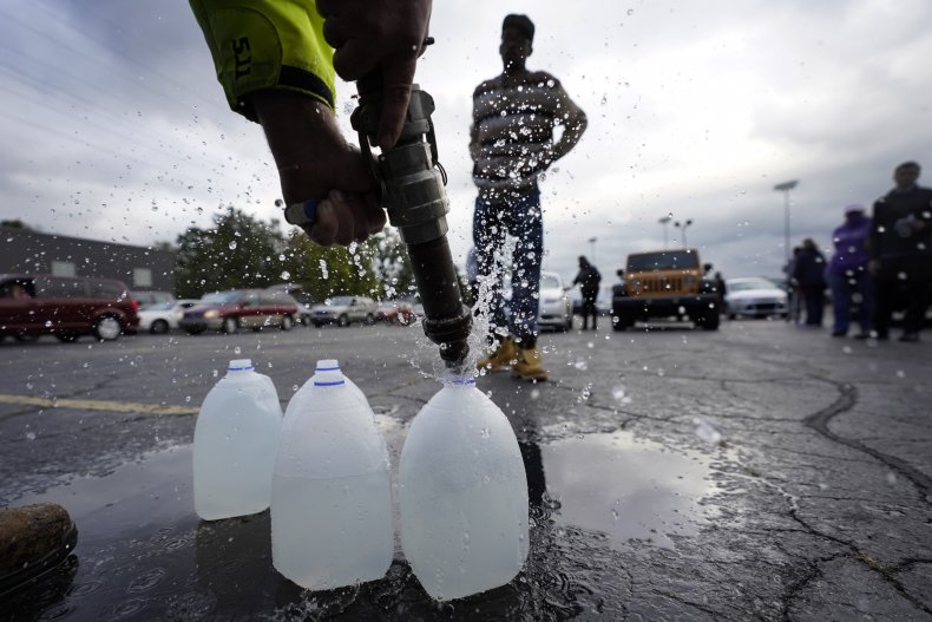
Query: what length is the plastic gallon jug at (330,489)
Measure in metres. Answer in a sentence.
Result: The longest measurement of the plastic gallon jug at (330,489) is around 0.252m.
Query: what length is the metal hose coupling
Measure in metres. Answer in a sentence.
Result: The longest measurement of the metal hose coupling is around 0.356m.
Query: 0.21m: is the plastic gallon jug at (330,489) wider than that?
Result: no
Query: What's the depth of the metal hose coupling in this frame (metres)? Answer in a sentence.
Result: From the viewpoint of this photo, the metal hose coupling is 0.716m away.
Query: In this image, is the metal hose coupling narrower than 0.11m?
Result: yes
